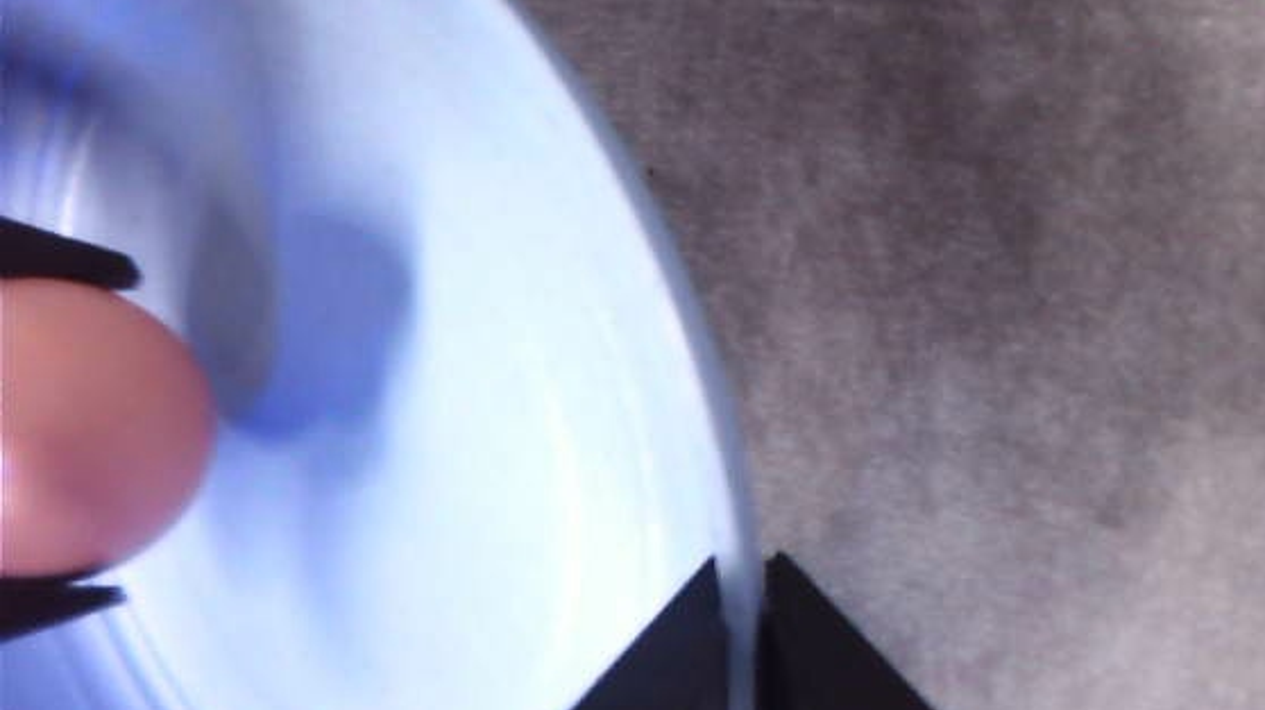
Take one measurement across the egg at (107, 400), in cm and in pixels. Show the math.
True span ≈ 4.1 cm
Edges: (107, 291), (107, 563)
Span in pixels = 563 - 291 = 272 px
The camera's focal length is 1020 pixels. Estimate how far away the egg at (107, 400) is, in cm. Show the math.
Depth = focal length · true span / span in pixels = 1020 · 4.1 / 272 = 15.4 cm
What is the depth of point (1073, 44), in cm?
15.9
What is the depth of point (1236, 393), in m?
0.149
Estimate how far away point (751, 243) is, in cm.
19.7
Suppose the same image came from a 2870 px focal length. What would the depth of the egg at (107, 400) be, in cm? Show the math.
Depth = focal length · true span / span in pixels = 2870 · 4.1 / 272 = 43.3 cm
